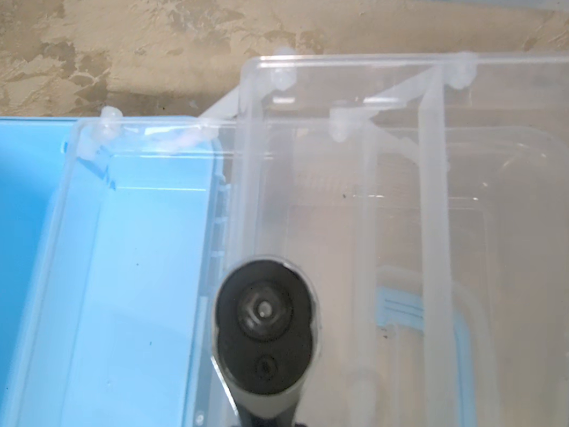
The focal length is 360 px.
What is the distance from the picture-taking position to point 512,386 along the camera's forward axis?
7.90 inches

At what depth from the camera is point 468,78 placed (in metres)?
0.12

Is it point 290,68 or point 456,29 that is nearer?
point 290,68

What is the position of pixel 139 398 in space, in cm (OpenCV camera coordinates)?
(-9.1, 10.8, 21.4)

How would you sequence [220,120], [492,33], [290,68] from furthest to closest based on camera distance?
[492,33] → [220,120] → [290,68]

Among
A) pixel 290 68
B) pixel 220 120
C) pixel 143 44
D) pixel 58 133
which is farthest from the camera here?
pixel 143 44

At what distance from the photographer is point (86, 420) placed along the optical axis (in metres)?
0.21

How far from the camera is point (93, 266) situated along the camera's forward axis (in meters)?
0.24

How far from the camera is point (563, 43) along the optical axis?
26.6cm

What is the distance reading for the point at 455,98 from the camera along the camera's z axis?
129mm

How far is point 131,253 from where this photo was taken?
24.4 cm

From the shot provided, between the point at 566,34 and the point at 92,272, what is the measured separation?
35.8 cm

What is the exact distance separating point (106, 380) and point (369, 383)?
0.538 ft

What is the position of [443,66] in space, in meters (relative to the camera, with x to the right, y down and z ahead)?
(0.050, -0.043, 0.123)

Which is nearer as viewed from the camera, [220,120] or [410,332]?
[220,120]

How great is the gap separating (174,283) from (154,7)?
0.22 m

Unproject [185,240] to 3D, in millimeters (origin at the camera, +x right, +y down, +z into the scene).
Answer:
(-68, 18, 244)

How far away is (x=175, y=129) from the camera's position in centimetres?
17.0

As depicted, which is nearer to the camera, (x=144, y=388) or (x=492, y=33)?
(x=144, y=388)

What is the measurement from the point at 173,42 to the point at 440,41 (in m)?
0.20

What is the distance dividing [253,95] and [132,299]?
0.17 metres

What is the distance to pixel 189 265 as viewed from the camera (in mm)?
238

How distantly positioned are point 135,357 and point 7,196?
4.97 inches
